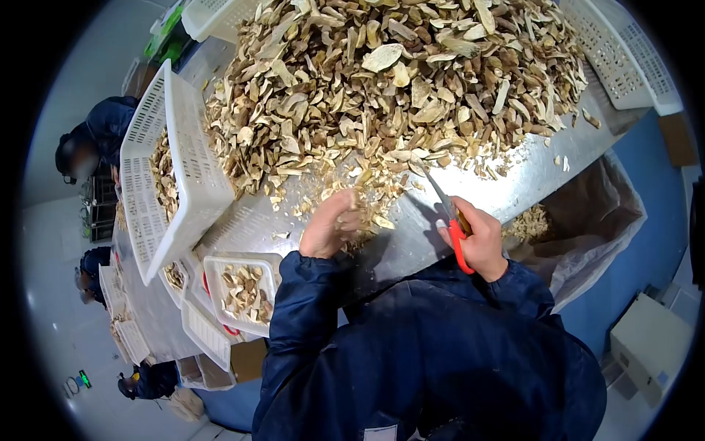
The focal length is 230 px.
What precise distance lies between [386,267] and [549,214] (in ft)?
3.05

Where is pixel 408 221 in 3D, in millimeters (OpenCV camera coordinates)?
(78, -22, 395)

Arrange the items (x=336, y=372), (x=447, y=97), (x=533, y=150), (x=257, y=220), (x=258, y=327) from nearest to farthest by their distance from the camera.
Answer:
(x=336, y=372)
(x=447, y=97)
(x=533, y=150)
(x=257, y=220)
(x=258, y=327)

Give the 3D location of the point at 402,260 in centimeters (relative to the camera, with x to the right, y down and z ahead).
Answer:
(7.0, 4.8, 40.9)

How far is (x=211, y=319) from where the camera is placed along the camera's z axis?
580 mm

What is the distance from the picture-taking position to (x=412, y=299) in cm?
27.9

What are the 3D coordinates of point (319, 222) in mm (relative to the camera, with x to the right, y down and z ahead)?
(-65, -17, 325)

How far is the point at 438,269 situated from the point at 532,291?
0.627 feet

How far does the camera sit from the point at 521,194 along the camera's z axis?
0.34m

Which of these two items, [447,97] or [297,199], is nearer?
[447,97]

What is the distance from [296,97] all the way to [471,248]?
1.149ft

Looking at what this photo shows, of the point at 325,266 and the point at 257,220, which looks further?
the point at 257,220

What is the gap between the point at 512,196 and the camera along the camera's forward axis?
34.1 centimetres

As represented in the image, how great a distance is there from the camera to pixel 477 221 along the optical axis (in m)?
0.28

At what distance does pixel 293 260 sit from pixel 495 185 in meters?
0.36

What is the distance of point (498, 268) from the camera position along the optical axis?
0.30 meters

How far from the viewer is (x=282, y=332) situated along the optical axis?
0.35 m

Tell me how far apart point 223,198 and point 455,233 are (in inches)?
18.86

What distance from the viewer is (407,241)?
40.1 centimetres

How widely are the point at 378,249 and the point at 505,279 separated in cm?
23.0

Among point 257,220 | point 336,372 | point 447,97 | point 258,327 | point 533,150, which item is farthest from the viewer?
point 258,327

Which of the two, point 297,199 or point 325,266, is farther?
point 297,199

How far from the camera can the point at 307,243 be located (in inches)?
13.07
